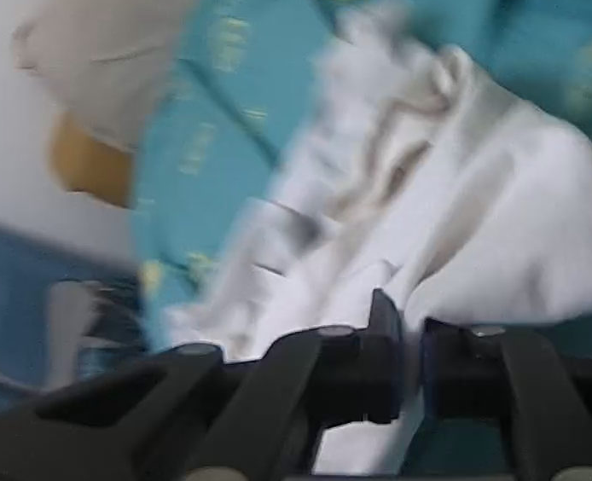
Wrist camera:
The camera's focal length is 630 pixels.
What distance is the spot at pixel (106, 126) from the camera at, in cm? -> 116.0 centimetres.
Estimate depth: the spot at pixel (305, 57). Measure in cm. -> 59.7 centimetres.
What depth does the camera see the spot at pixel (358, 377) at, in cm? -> 9.7 centimetres.
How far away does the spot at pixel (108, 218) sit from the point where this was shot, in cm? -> 143.7 centimetres.
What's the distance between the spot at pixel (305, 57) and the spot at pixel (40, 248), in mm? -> 1038 millimetres.
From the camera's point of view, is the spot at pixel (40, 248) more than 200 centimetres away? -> No.
